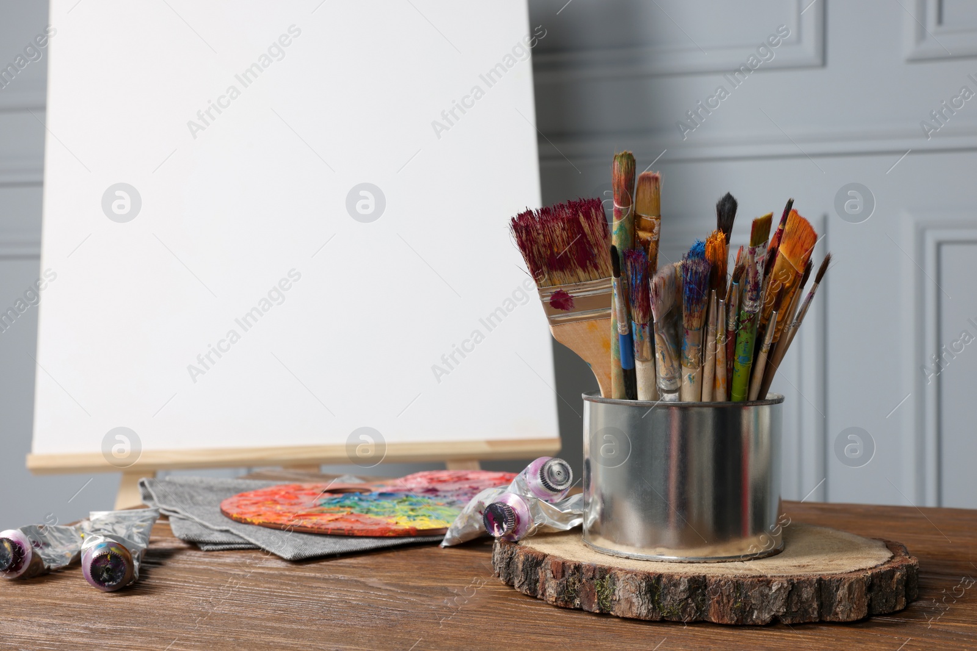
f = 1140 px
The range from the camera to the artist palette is 71.7 cm.
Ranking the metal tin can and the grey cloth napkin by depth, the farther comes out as the grey cloth napkin.
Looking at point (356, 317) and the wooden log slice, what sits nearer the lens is the wooden log slice.
